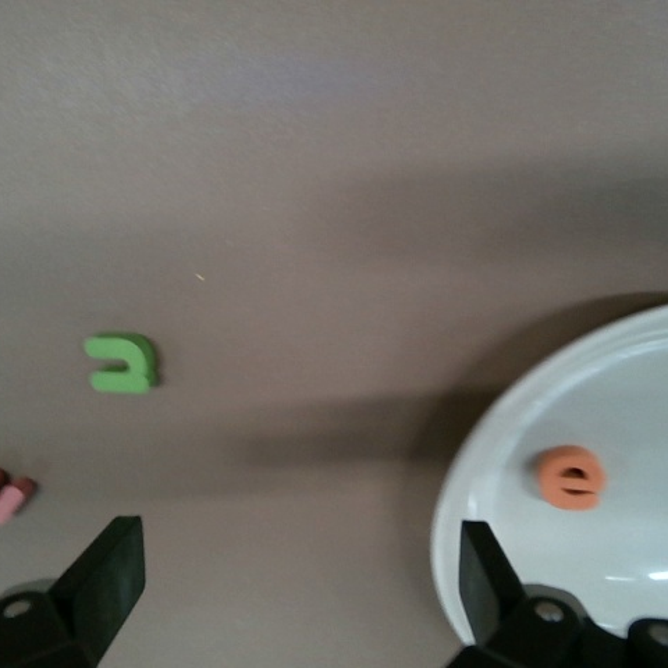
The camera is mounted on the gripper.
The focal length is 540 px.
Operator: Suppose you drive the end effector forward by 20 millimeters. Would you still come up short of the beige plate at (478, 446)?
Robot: yes
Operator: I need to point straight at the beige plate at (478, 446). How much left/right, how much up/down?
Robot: right 60 millimeters, then up 16 millimeters
